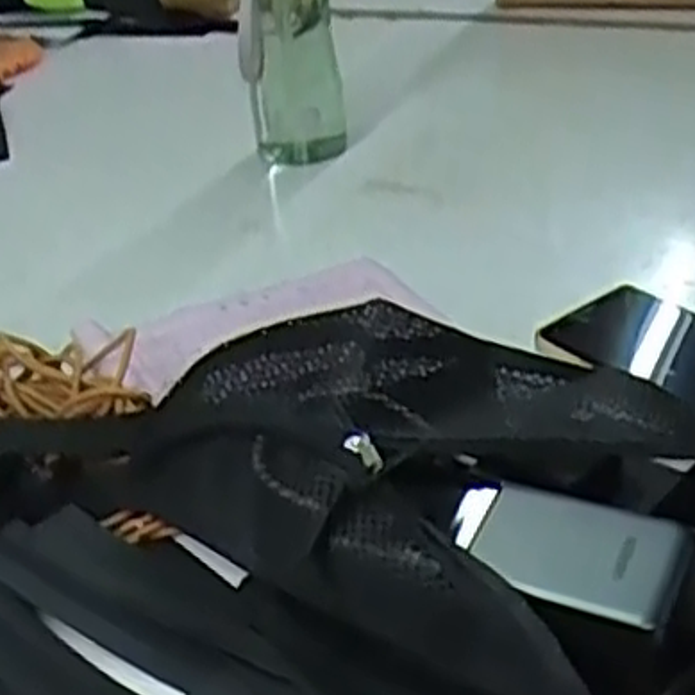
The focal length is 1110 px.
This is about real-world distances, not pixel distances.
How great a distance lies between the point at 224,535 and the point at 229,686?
0.243 feet

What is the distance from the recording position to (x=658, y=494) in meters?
0.445

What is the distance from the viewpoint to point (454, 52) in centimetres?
112.5

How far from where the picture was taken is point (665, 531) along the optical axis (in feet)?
1.296

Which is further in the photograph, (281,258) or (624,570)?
(281,258)

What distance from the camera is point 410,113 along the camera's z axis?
1123 mm

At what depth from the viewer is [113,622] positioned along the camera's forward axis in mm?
442

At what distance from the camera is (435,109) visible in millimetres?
1111

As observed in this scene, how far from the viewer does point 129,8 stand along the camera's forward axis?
126.5cm

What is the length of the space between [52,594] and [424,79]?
783 mm

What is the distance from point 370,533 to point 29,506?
0.550 feet

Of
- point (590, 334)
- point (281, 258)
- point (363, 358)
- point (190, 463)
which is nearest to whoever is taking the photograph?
point (190, 463)

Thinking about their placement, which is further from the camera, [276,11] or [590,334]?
[276,11]

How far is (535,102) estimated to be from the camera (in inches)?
42.58

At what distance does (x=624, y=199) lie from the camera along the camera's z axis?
3.675ft

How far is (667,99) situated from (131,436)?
2.274 ft

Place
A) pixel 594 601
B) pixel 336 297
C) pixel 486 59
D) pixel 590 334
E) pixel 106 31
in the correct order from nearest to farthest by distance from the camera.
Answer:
pixel 594 601
pixel 590 334
pixel 336 297
pixel 486 59
pixel 106 31

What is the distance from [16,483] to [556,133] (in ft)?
2.411

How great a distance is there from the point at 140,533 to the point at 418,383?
14.5 cm

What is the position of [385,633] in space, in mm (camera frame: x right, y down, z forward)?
(14, 110, 420)

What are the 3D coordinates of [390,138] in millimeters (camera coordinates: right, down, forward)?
(43, -208, 1131)

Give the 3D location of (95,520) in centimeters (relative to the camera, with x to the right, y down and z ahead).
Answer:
(-11.1, 7.6, 48.6)

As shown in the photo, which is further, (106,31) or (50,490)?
(106,31)
